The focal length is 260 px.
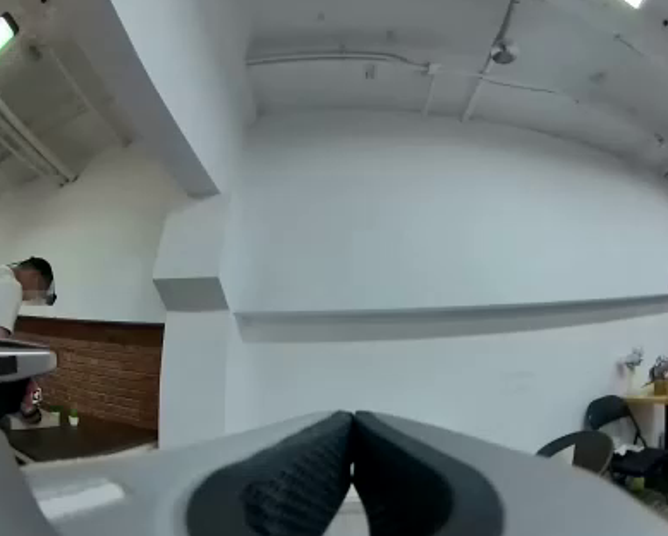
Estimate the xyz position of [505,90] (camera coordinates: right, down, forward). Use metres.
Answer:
(1.375, -1.493, 1.656)

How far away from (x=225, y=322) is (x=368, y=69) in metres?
1.956

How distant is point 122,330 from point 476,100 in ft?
10.661

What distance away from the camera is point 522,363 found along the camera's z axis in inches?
52.99

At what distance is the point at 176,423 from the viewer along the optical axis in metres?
1.150

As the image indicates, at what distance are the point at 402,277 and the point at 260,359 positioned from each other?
37.59 inches

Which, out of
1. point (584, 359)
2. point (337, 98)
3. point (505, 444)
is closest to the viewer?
point (505, 444)

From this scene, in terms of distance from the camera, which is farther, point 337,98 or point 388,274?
point 337,98

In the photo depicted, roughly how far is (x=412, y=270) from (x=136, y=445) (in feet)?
6.190

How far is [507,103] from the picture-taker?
1.766 metres

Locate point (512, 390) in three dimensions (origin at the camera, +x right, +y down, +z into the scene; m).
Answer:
(1.098, 0.753, 1.290)

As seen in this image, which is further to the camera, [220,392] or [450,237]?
[450,237]

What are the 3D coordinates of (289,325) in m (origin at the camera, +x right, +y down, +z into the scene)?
(-0.268, 0.341, 1.515)

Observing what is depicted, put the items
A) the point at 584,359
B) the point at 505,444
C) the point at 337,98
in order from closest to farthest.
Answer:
the point at 505,444
the point at 584,359
the point at 337,98

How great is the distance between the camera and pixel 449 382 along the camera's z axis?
52.90 inches

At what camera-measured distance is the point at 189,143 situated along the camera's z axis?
3.661 ft

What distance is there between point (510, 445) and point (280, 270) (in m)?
1.757

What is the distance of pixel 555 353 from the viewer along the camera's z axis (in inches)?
53.13

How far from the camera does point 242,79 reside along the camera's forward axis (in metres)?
1.645

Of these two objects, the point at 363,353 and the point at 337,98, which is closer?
the point at 363,353

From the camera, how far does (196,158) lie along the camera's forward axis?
3.968ft

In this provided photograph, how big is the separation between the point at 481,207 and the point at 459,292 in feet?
2.187

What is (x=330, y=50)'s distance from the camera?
1602 millimetres
